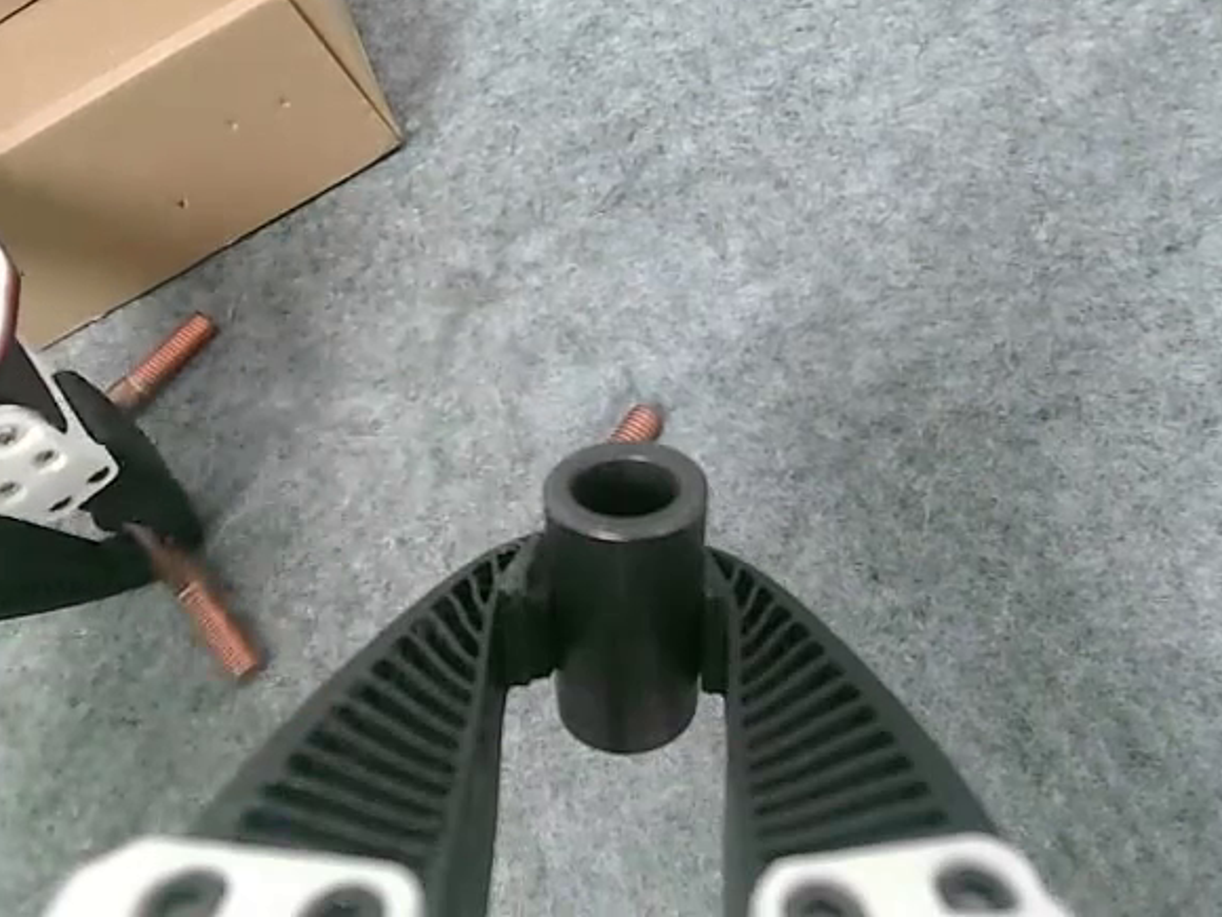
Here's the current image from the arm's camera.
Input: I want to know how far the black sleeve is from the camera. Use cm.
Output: About 11.4 cm.
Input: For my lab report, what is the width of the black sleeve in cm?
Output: About 2.1 cm.
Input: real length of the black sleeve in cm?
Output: About 4.1 cm.
